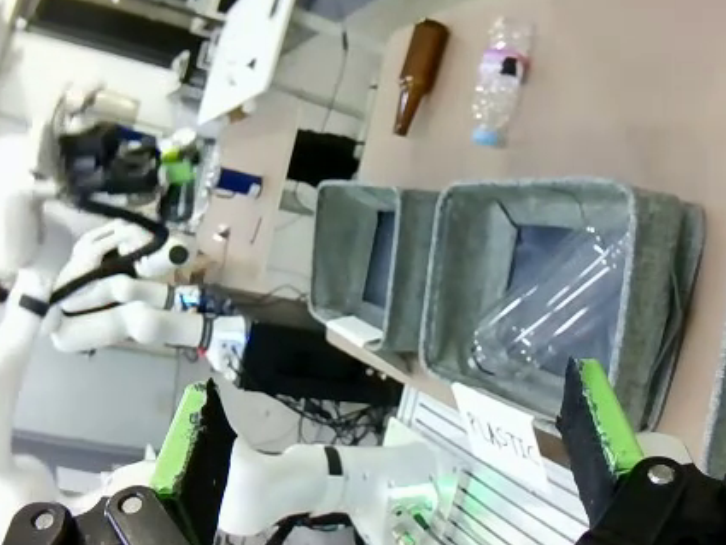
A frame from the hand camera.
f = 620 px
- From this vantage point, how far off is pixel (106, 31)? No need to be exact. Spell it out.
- Five hundred twenty-seven centimetres
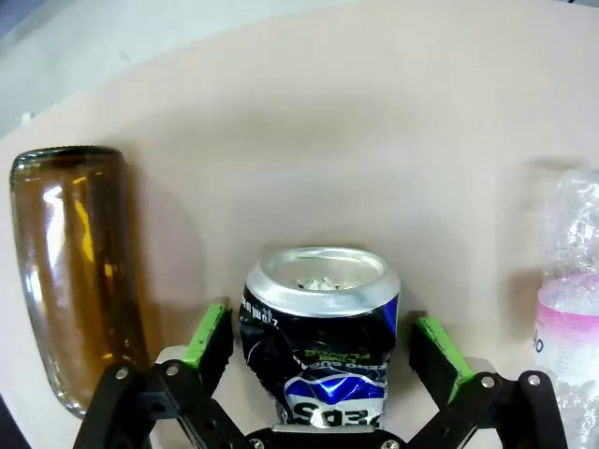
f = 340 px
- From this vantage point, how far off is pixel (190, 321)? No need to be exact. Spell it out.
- Fifteen centimetres
